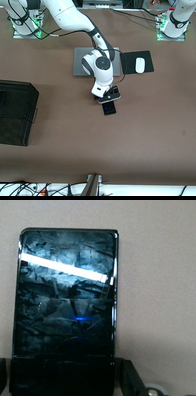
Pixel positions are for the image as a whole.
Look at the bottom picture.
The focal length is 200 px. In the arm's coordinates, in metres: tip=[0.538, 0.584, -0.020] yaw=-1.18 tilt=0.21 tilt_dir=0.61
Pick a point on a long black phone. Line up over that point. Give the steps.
Long black phone: at (64, 307)
Going straight down, the gripper lands at: (65, 364)
Gap right in the picture ≈ 0.003 m
Gap up in the picture ≈ 0.047 m
Picture right, in the arm's axes = (cos(yaw), sin(yaw)) = (cos(-1.18), sin(-1.18)) = (0.381, -0.925)
Picture up, in the arm's axes = (-sin(yaw), cos(yaw)) = (0.925, 0.381)
Move = gap right × picture right + gap up × picture up = 0.003 × (0.381, -0.925) + 0.047 × (0.925, 0.381) = (0.045, 0.015) m
Target = tip + move = (0.538, 0.584) + (0.045, 0.015) = (0.583, 0.599) m
Distance to move = √(0.045² + 0.015²) = 0.047 m
Lined up already (within 0.02 m)? 0.047 ≥ 0.02, so no
